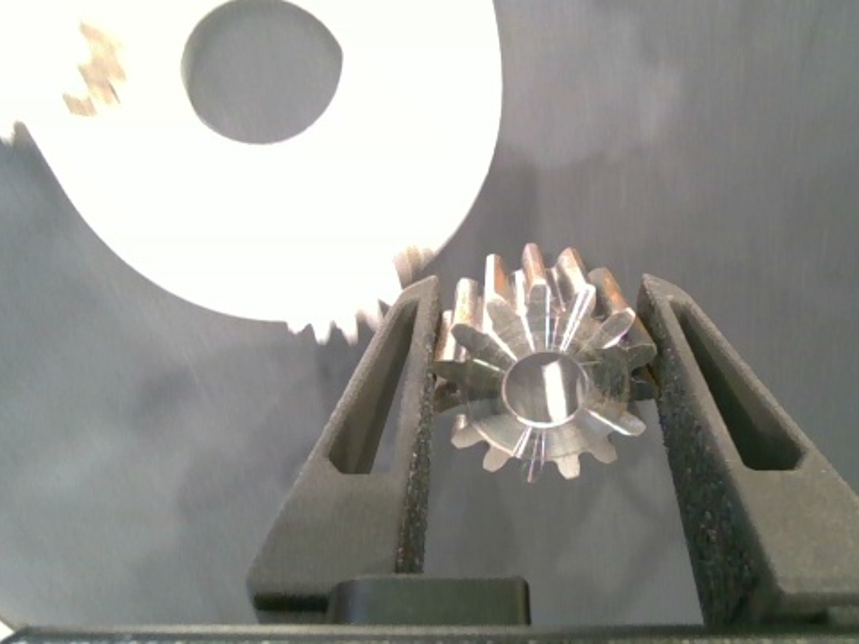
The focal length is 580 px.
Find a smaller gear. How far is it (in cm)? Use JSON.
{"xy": [544, 342], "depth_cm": 10.2}
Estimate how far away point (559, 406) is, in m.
0.105
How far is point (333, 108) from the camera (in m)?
0.171
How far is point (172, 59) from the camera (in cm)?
16.3
